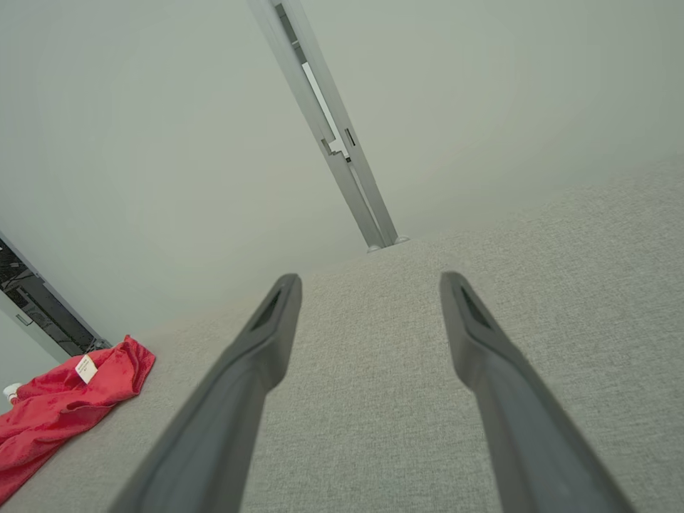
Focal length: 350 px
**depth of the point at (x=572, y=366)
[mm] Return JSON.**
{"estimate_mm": 219}

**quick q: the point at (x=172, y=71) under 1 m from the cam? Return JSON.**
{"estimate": true}

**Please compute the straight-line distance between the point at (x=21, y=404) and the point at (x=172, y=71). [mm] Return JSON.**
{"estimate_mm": 613}

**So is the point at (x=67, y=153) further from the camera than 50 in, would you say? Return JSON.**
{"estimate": false}

